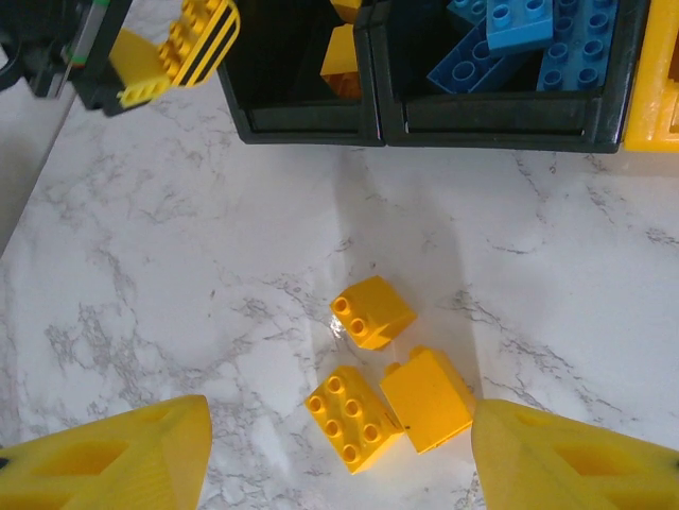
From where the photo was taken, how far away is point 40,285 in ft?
1.469

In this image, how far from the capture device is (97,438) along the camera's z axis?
7.0 centimetres

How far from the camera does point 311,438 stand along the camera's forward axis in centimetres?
25.2

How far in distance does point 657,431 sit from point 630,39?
16.2cm

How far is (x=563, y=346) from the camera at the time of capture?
0.204 metres

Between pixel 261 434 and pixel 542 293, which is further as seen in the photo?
pixel 261 434

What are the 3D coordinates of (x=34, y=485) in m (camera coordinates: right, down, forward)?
(-0.042, 0.032, 0.058)

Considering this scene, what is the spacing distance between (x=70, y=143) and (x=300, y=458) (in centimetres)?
47.5

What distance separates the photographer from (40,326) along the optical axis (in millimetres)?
425

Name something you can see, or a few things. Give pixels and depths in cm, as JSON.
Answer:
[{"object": "marble table", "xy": [159, 276], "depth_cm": 36.0}]

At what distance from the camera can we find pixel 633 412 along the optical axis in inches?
7.23

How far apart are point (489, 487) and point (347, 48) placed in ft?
0.894

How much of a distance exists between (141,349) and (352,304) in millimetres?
212

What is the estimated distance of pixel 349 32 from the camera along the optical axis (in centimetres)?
28.3

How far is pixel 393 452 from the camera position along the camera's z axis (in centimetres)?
22.8

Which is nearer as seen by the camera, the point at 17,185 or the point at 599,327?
the point at 599,327

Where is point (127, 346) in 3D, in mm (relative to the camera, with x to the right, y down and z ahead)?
(-180, 75, 354)

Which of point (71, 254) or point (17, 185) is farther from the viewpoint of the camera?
point (17, 185)
